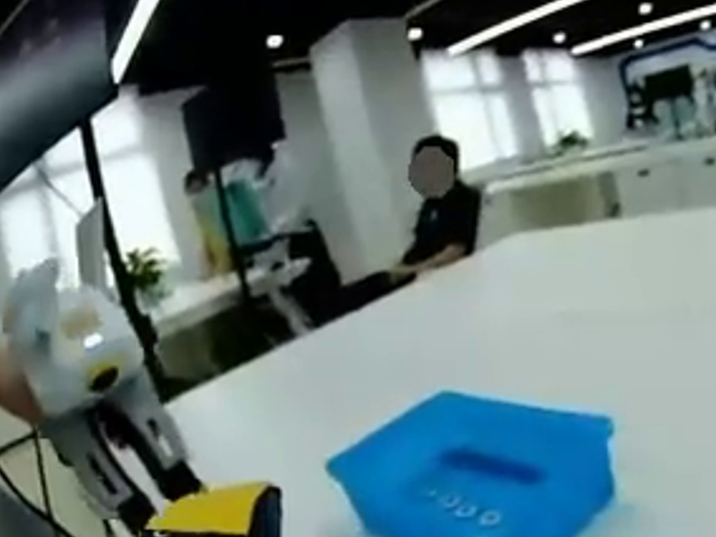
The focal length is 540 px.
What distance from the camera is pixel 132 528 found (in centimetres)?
29.5

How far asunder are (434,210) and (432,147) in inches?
11.27

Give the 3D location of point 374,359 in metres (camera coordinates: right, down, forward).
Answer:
(0.020, 0.128, 0.750)

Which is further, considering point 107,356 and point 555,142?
point 555,142

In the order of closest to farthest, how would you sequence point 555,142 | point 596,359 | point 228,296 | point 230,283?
1. point 596,359
2. point 228,296
3. point 230,283
4. point 555,142

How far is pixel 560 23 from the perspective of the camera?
4.836m

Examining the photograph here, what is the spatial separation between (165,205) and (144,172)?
0.318 metres

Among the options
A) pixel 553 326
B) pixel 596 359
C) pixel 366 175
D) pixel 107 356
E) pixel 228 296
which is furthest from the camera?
pixel 366 175

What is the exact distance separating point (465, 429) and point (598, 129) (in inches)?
213.29

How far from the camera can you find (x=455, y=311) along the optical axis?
0.852 m

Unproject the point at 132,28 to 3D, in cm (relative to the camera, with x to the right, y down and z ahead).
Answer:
(-157.2, -144.8, 298.6)

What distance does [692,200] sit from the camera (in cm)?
234.6

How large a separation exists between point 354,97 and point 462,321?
12.453 feet

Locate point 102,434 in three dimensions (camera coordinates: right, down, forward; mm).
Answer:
(-175, 105, 308)

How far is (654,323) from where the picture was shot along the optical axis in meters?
0.516

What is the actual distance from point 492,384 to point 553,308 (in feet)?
0.716

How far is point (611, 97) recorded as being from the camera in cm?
490.7

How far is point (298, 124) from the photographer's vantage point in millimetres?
4812

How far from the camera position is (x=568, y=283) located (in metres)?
0.789

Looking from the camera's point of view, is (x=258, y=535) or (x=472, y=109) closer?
(x=258, y=535)

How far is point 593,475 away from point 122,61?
3.982 meters

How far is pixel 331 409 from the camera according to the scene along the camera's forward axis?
61.1cm
